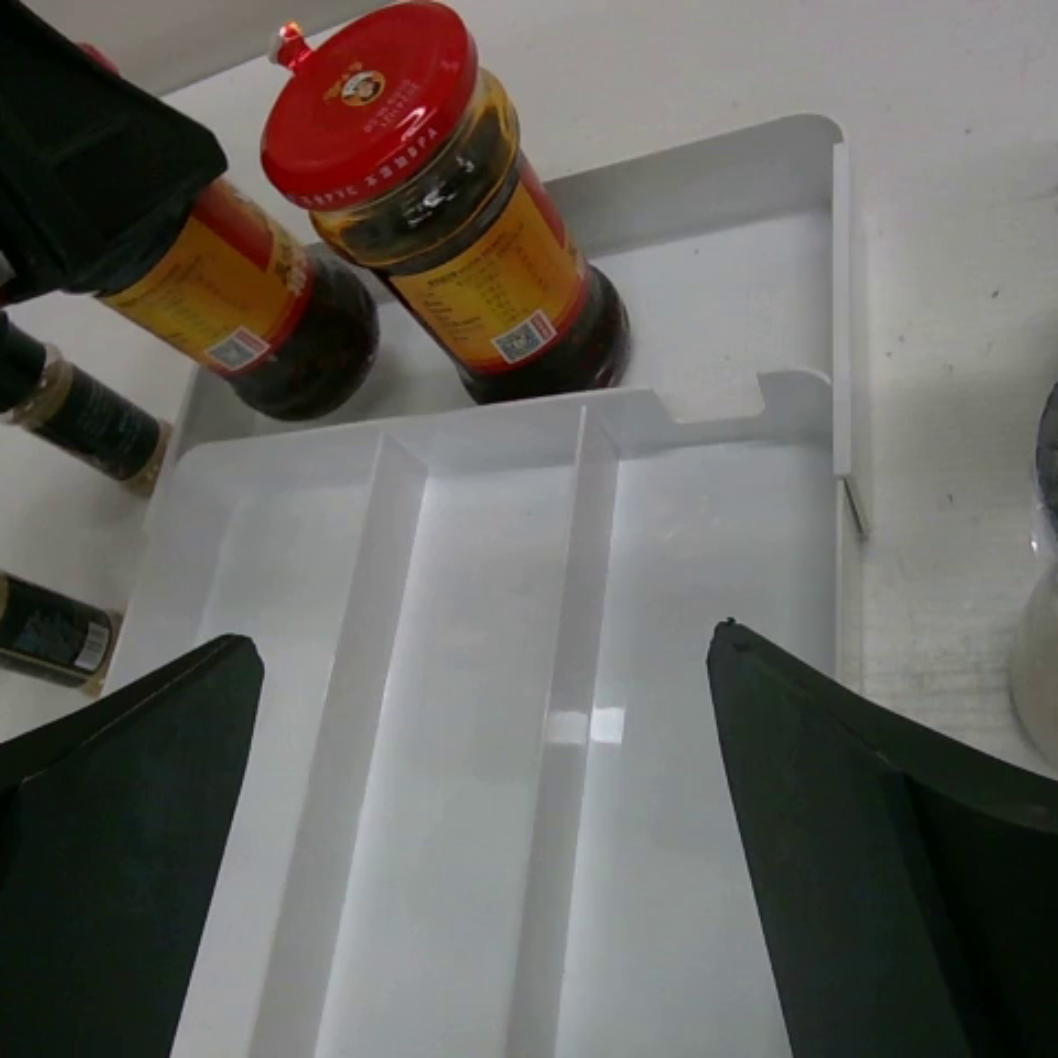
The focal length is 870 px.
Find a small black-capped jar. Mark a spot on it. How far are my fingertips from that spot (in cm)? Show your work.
Where the fingertips would meet: at (481, 649), depth ≈ 14.9 cm
Small black-capped jar: at (9, 373), depth ≈ 35.0 cm
Forward = object depth - fingertip depth = 35.0 - 14.9 = 20.1 cm
Right of the fingertips ≈ -19.9 cm
Down from the fingertips ≈ -8.6 cm
Total distance = sqrt(forward^2 + right^2 + down^2) = sqrt(20.1^2 + (-19.9)^2 + (-8.6)^2) = 29.6 cm
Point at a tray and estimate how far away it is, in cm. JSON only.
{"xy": [486, 860], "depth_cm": 26.8}
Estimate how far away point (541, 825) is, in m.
0.248
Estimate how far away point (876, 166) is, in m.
0.311
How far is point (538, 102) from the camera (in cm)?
41.0
